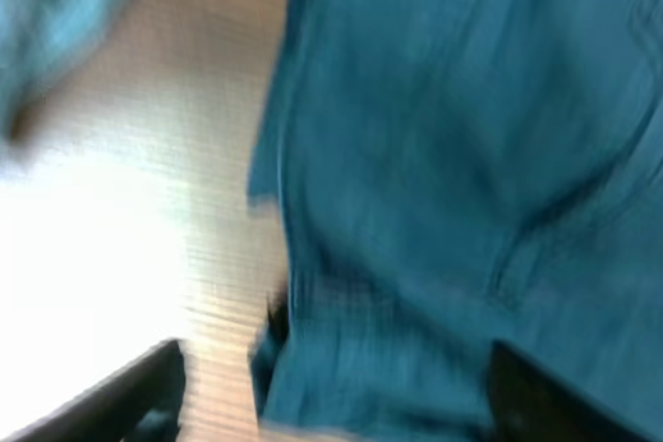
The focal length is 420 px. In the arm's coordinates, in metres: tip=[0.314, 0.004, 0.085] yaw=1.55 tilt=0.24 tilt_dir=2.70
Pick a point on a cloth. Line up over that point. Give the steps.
Cloth: at (489, 114)
Going straight down, the gripper lands at: (316, 239)
Error right in the image: about 0.075 m
Error up in the image: about 0.056 m
Image right, in the arm's axes = (cos(yaw), sin(yaw)) = (cos(1.55), sin(1.55)) = (0.021, 1.000)
Image up, in the arm's axes = (-sin(yaw), cos(yaw)) = (-1.000, 0.021)
Move = error right * image right + error up * image up = 0.075 * (0.021, 1.000) + 0.056 * (-1.000, 0.021) = (-0.054, 0.076) m
Goal = tip + move = (0.314, 0.004) + (-0.054, 0.076) = (0.260, 0.080) m
Distance to move = sqrt((-0.054)^2 + 0.076^2) = 0.093 m
Already lined up (within 0.02 m)? 0.093 >= 0.02, so no
